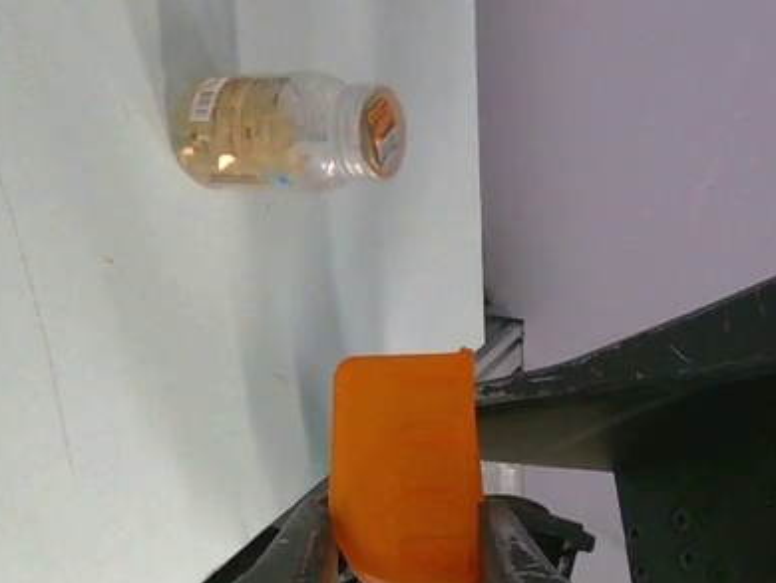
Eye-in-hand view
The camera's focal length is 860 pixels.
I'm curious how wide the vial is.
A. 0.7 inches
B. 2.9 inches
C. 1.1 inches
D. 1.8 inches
D

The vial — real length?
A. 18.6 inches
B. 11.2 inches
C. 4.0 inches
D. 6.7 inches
C

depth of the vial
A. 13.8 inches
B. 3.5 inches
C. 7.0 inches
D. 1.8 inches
A

